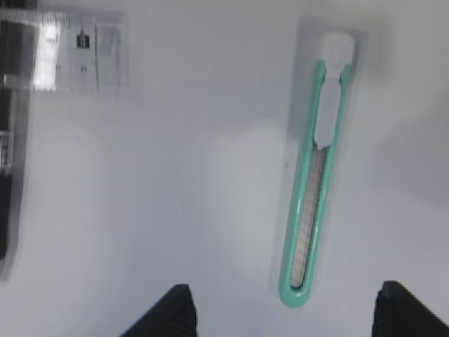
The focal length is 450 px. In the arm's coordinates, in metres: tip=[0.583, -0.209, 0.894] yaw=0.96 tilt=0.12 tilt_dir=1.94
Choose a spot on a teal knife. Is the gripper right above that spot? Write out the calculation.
Teal knife: at (308, 192)
Going straight down, the gripper lands at: (264, 189)
Offset right in the picture: about 0.021 m
Offset up in the picture: about -0.001 m
Picture right, in the arm's axes = (cos(yaw), sin(yaw)) = (cos(0.96), sin(0.96)) = (0.574, 0.819)
Picture up, in the arm's axes = (-sin(yaw), cos(yaw)) = (-0.819, 0.574)
Move = offset right * picture right + offset up * picture up = 0.021 * (0.574, 0.819) + (-0.001) * (-0.819, 0.574) = (0.013, 0.017) m
New position = tip + move = (0.583, -0.209) + (0.013, 0.017) = (0.596, -0.192) m
Length of the move = sqrt(0.013^2 + 0.017^2) = 0.021 m
Lined up (within 0.02 m)? 0.021 >= 0.02, so no
